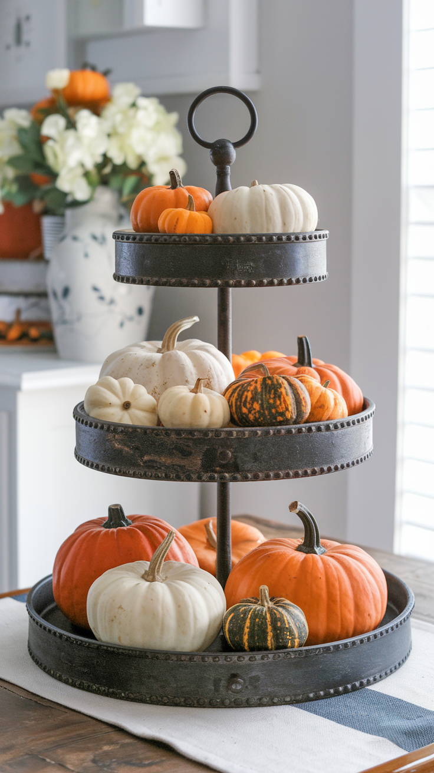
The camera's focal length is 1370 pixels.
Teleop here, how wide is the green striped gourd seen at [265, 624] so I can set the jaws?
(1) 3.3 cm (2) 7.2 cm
(2) 7.2 cm
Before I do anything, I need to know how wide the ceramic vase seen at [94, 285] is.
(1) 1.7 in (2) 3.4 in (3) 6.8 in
(3) 6.8 in
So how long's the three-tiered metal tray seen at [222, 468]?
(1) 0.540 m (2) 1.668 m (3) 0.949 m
(1) 0.540 m
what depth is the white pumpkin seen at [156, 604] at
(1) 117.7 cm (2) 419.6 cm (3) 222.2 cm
(1) 117.7 cm
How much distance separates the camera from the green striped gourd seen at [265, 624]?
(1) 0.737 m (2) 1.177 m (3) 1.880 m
(2) 1.177 m
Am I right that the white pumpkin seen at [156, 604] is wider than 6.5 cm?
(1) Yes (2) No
(1) Yes
